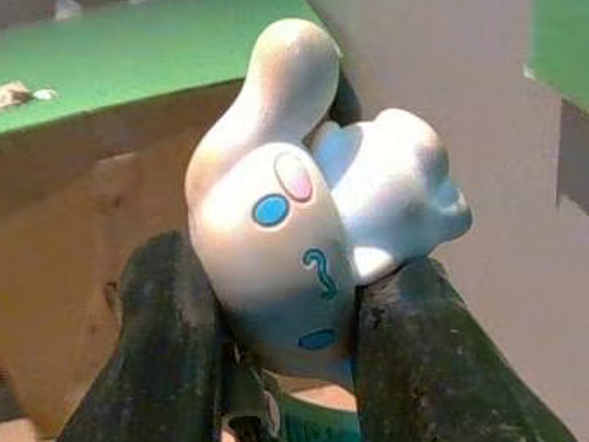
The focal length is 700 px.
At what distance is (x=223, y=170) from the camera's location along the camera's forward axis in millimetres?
87

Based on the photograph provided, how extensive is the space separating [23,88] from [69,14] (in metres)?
0.27

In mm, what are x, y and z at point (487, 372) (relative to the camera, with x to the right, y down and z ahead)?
(19, 15, 70)

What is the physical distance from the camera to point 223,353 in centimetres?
8.8

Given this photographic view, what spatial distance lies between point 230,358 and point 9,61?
2.984 feet

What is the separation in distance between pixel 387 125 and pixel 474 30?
1.230 feet

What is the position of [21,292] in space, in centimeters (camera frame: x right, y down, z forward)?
(-33.6, 8.9, 82.9)

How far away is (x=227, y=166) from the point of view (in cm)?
8.7

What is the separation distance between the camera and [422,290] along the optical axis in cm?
8.5

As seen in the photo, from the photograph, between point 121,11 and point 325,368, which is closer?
point 325,368

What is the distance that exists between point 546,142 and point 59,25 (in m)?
0.81

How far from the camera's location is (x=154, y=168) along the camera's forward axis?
2.499 feet

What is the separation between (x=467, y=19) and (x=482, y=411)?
1.374 feet

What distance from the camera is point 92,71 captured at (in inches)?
31.69

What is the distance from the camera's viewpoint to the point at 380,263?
8.8cm

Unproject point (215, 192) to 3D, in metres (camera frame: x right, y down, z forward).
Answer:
(-0.010, -0.003, 0.086)

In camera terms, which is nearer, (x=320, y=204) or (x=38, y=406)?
(x=320, y=204)

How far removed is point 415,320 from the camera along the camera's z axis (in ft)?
0.26

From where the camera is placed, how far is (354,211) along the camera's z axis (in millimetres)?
87

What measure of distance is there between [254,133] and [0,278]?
0.81 m
